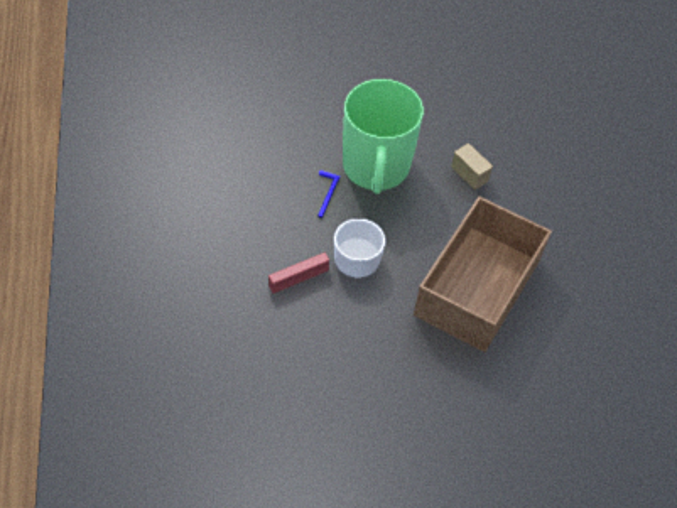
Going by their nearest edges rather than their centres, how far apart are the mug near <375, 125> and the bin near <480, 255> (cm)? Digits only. 9
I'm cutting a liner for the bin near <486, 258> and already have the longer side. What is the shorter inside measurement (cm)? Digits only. 8
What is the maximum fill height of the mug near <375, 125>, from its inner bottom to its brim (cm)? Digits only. 9
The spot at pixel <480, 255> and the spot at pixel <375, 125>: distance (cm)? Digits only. 19
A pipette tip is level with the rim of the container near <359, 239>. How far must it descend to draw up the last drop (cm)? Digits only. 3
